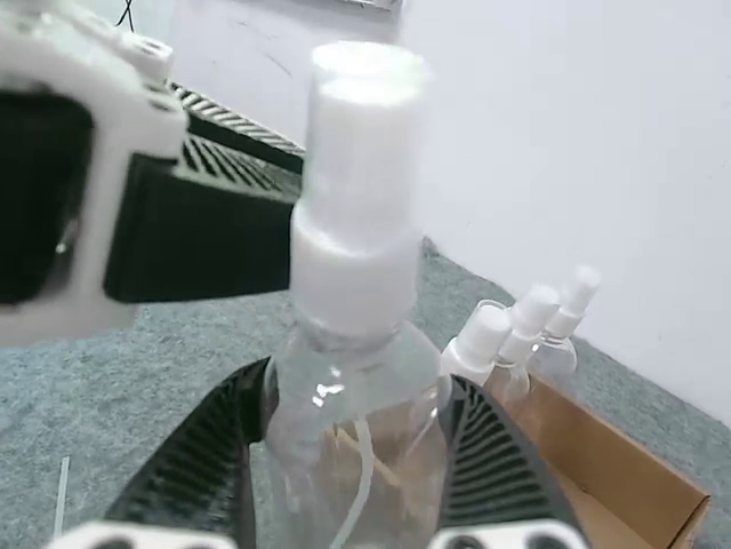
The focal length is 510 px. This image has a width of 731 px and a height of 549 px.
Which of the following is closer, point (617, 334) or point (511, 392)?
point (511, 392)

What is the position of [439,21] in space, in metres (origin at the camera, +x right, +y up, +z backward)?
(0.072, 0.289, -0.589)

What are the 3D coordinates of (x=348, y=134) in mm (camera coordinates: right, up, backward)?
(-4, 20, -73)

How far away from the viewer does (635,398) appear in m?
0.440

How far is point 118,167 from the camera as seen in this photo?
0.229 feet

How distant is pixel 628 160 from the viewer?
0.457 m

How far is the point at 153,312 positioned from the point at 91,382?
0.087 m

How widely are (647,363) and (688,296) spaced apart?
72mm

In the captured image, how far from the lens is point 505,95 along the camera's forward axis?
53.8cm

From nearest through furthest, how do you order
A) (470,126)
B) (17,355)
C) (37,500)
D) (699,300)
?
(37,500), (17,355), (699,300), (470,126)

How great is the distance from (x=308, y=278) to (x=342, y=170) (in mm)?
20

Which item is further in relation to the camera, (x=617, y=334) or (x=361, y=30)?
(x=361, y=30)

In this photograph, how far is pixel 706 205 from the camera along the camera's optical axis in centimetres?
41.7

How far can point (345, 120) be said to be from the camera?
7.2 cm

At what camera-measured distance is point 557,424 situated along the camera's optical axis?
33.9 centimetres

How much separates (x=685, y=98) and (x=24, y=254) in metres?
0.479

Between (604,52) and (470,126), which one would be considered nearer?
(604,52)

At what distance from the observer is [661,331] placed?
0.457 m

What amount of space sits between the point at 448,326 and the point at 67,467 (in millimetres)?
320

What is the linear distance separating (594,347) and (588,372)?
48mm

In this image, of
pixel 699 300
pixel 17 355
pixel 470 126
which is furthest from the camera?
pixel 470 126

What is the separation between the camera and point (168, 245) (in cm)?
7.8

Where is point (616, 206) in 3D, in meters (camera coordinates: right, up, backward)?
(0.219, 0.063, -0.470)
